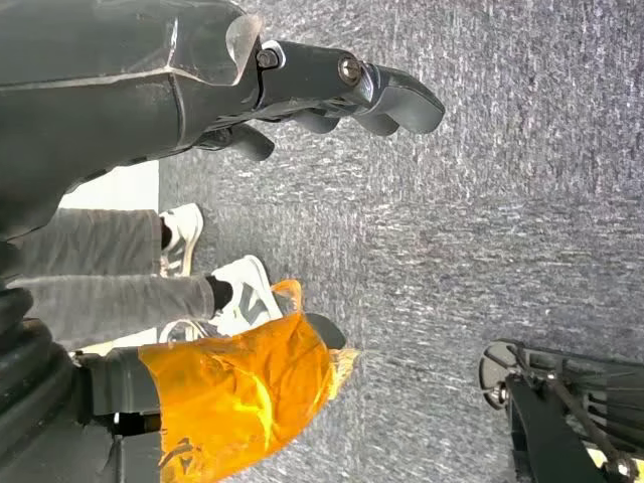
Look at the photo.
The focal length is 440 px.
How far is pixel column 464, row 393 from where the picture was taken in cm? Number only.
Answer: 66.9
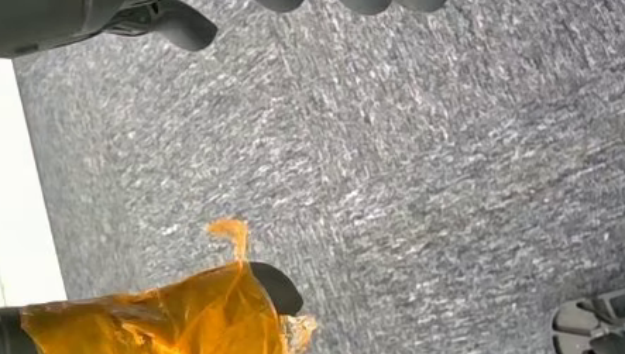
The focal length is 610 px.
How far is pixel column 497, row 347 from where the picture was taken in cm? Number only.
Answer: 68.9
